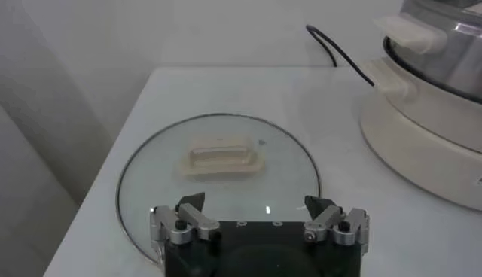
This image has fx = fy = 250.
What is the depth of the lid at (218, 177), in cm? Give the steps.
Actual size ≈ 27.0 cm
Edge pixels: (116, 205), (308, 153)
Size in the image = √((308 - 116)² + (205 - 153)²) = 199 px
Distance = focal length × actual size / size in the image = 250 × 27.0 / 199 = 33.9 cm
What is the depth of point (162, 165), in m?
0.347
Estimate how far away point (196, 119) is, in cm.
42.9
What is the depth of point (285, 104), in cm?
48.4
